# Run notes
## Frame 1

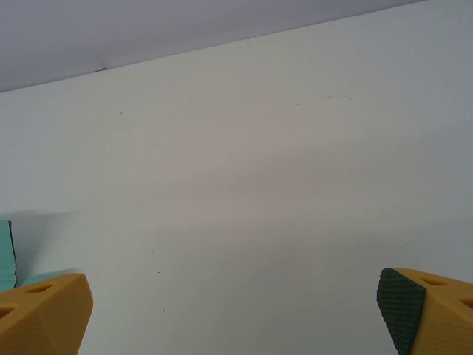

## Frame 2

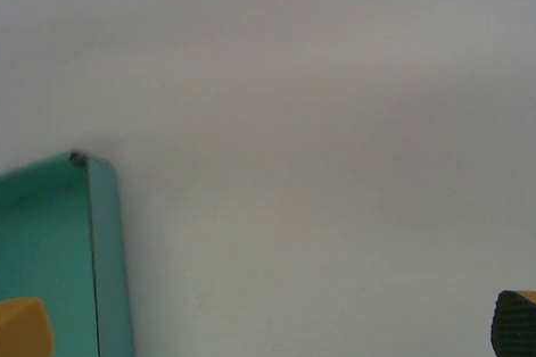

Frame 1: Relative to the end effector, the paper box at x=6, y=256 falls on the left.
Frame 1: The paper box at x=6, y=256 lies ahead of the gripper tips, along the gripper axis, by 9.6 centimeters.
